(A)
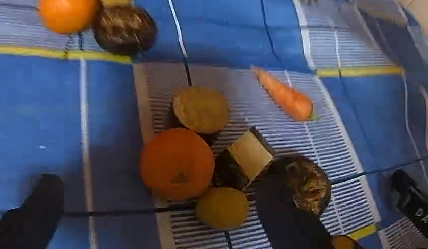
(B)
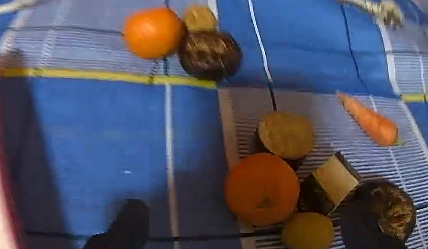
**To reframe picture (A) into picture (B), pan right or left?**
Left.

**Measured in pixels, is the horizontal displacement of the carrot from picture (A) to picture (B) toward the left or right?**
Right.

